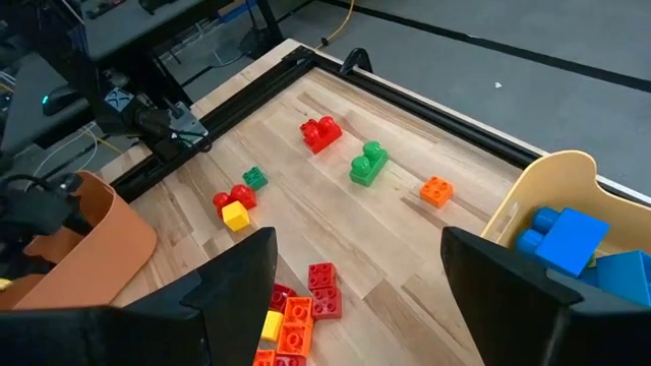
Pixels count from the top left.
After turning the image a quarter turn clockwise, would the green block at (367, 164) sit above or below the blue block at (623, 268)? -> Above
If you sort the green block at (367, 164) and the blue block at (623, 268) by negative x ascending, which is at index 0, the green block at (367, 164) or the blue block at (623, 268)? -> The blue block
If depth is the z coordinate along the optical axis, pointing away from the lens, is the depth of the green block at (367, 164) higher than that of the blue block at (623, 268)? -> Yes
With y pointing up, when moving the mouse from the blue block at (623, 268) to the green block at (367, 164), is the vertical offset positive or negative? -> Positive
